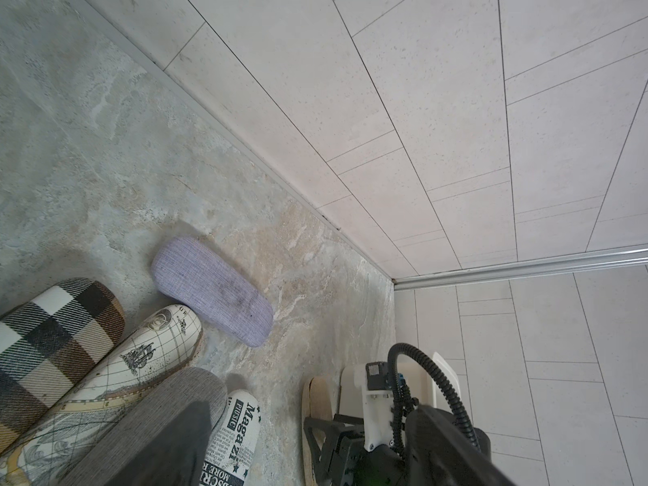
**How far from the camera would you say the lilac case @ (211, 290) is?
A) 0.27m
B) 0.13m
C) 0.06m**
A

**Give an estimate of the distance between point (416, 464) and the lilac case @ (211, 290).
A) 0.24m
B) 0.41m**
A

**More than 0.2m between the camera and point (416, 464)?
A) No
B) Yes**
A

